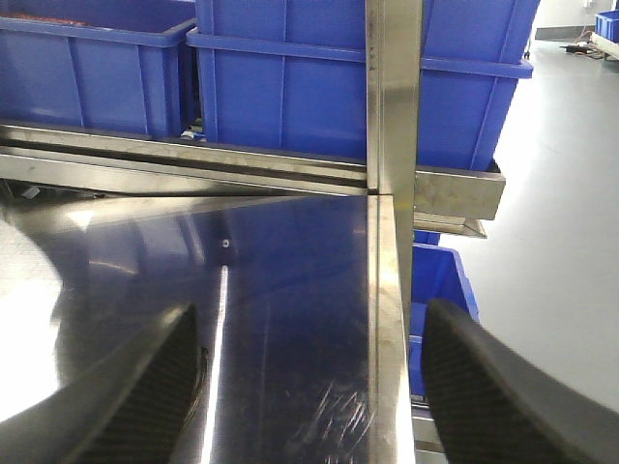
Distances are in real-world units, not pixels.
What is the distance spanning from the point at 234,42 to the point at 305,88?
117 millimetres

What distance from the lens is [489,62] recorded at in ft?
2.15

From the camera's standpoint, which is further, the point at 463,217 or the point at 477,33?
the point at 463,217

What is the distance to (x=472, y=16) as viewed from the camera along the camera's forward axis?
0.64 meters

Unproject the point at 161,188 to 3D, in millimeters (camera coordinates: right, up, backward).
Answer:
(-220, 39, -713)

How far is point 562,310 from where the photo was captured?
5.228 feet

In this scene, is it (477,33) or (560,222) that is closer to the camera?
(477,33)

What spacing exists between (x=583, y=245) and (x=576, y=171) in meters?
0.73

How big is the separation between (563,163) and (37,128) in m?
2.55

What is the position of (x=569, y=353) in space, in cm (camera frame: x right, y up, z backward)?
(77.7, -41.5, -144.1)

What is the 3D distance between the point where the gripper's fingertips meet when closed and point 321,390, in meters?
0.29

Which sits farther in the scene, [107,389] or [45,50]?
[45,50]

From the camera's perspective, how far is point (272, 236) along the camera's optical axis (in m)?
0.59

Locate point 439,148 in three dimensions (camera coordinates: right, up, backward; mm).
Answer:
(199, 102, -731)

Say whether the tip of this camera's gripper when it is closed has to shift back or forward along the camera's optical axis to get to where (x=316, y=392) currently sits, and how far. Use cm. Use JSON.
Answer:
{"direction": "forward", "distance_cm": 26.2}

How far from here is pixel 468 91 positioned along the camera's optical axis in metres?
0.68

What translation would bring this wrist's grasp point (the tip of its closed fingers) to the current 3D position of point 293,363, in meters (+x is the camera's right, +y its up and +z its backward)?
(-0.013, -0.098, -0.289)

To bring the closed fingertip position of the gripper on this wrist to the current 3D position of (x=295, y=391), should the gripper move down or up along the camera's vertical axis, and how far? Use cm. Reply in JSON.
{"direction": "down", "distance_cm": 11.2}

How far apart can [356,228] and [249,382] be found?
25.7 centimetres

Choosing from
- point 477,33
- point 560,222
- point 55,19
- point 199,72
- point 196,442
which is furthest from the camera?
point 560,222

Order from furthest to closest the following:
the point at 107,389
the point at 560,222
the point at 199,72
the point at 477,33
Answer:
the point at 560,222 > the point at 199,72 > the point at 477,33 > the point at 107,389

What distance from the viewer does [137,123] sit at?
0.73m

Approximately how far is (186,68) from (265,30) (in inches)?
6.11

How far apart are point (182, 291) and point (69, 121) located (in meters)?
0.41

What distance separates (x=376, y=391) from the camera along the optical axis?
1.250 ft

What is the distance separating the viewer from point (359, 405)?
37.1 cm

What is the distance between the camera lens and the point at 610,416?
2.76 inches
